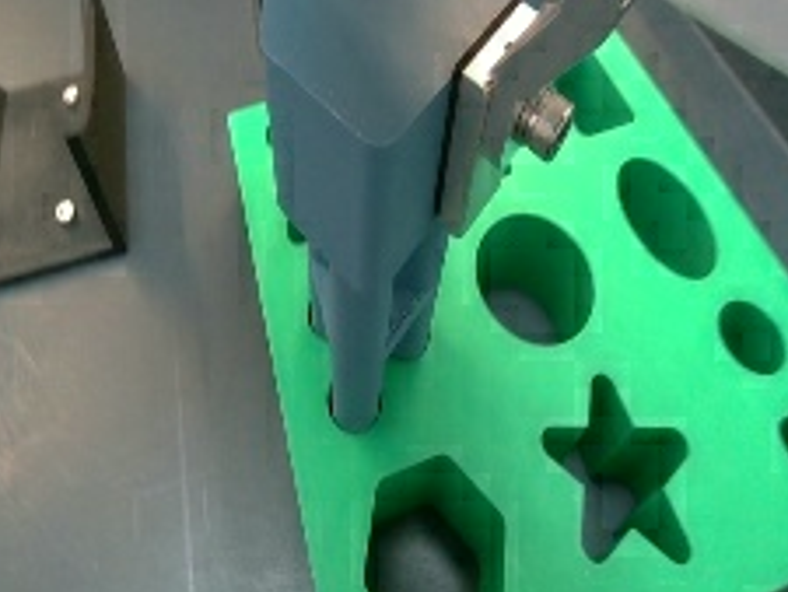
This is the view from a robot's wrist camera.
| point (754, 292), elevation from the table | 48 millimeters |
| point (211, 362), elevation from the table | 0 millimeters |
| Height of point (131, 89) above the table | 0 millimeters |
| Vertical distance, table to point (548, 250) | 33 millimeters |
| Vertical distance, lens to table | 259 millimeters |
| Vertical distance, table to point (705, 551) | 49 millimeters |
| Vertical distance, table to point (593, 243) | 49 millimeters |
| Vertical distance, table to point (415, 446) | 49 millimeters |
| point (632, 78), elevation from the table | 47 millimeters |
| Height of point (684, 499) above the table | 49 millimeters |
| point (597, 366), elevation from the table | 49 millimeters |
